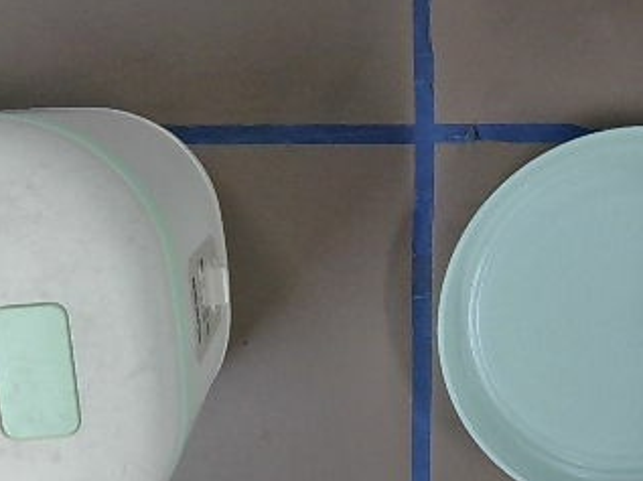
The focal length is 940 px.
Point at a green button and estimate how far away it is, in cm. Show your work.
Pixel: (29, 337)
Opposite edges: (25, 306), (42, 436)
Size in pixels = sqrt((42 - 25)^2 + (436 - 306)^2) = 131 px
True size: about 4.5 cm
Distance from the camera = focal length * true size / size in pixels = 940 * 4.5 / 131 = 32.3 cm
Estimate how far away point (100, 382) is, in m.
0.313
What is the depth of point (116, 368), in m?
0.314
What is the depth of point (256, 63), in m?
0.477
